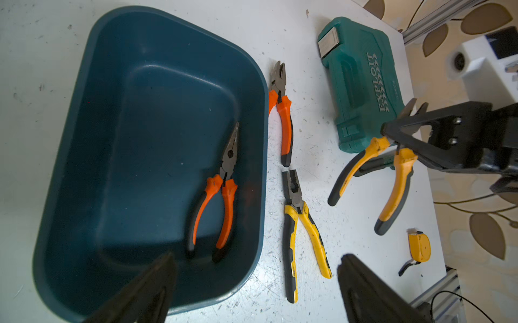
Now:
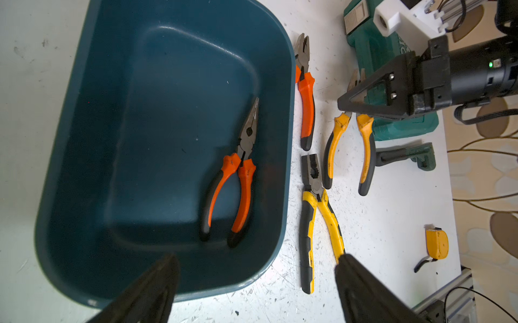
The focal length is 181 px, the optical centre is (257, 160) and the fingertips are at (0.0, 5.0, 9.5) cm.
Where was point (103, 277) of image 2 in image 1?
[93, 297]
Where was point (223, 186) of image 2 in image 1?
[207, 206]
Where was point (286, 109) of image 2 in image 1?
[261, 134]
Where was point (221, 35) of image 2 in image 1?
[202, 69]
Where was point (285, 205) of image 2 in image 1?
[262, 221]
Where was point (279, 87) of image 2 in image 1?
[256, 112]
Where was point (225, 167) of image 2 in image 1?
[208, 188]
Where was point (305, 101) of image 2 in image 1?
[283, 121]
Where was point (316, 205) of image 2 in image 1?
[297, 218]
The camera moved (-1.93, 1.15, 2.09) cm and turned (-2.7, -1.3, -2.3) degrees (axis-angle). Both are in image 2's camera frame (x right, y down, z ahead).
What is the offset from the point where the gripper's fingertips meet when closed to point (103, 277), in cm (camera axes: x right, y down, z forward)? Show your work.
In image 1: (93, 297)
Lens distortion: small
Corrected for the turn = (93, 297) rotated by (2.7, 1.3, 2.3) degrees = (101, 275)
Parallax in x = 101 - 103 = -2 px, too small to triangulate
Depth ≈ 12.2 cm
Right of the camera ≈ -10.5 cm
Down from the camera ≈ 7.4 cm
From the fingertips = (right, down, depth) - fingertips = (-10.5, 7.4, 12.2) - (0.0, 5.0, 9.5) = (-10.5, 2.4, 2.7) cm
Between the fingers? no
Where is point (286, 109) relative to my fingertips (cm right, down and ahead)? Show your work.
In image 1: (261, 134)
Lens distortion: small
Corrected for the turn = (261, 134) rotated by (2.7, 1.3, 2.3) degrees = (266, 125)
Parallax in x = 266 - 286 = -20 px
Pixels from centre = 266 - 257 = 9 px
Depth = (focal length * move right - pixels from centre * move ahead) / parallax = (181 * (-1.93) - 9 * 2.09) / (-20) = (-349.33 - 18.81) / (-20) = -368.14 / (-20) = 18.4 cm
Right of the camera ≈ 2.9 cm
Down from the camera ≈ -4.9 cm
From the fingertips = (right, down, depth) - fingertips = (2.9, -4.9, 18.4) - (0.0, 5.0, 9.5) = (2.9, -9.9, 8.9) cm
Between the fingers? no
